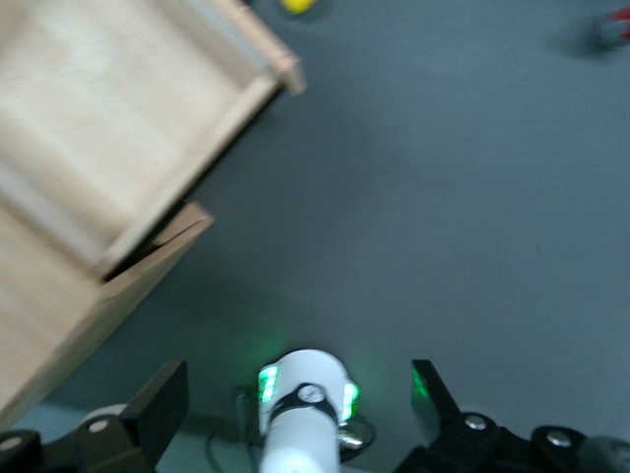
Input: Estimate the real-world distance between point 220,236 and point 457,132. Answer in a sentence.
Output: The vector from point 220,236 to point 457,132 has a length of 437mm.
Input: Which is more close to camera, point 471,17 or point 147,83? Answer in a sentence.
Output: Between point 471,17 and point 147,83, the one that comes first in depth is point 147,83.
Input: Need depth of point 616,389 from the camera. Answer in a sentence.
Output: The estimated depth of point 616,389 from the camera is 739mm.
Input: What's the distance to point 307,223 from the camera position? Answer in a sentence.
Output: The distance between the lens and point 307,223 is 660mm.
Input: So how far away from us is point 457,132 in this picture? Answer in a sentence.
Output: The depth of point 457,132 is 614mm.
